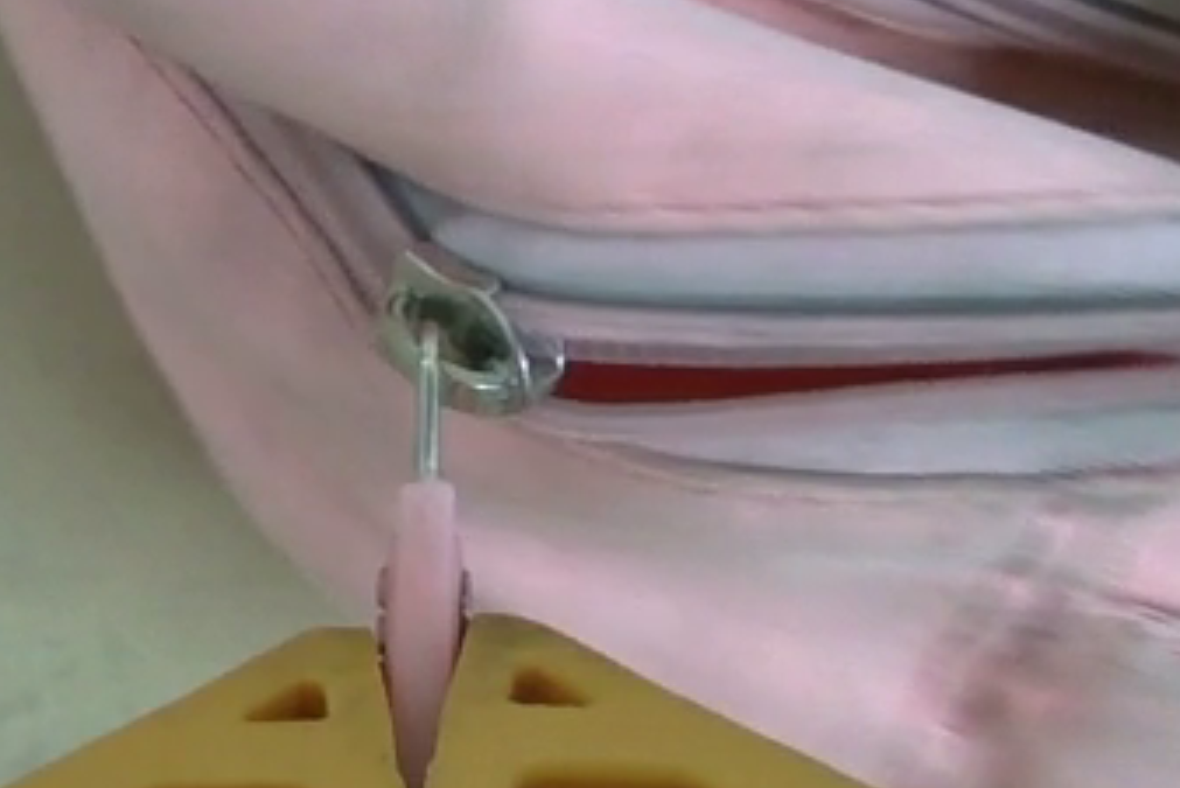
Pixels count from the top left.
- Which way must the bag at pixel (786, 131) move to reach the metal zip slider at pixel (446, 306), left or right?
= left
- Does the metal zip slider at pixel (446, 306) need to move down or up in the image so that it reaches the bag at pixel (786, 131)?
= up
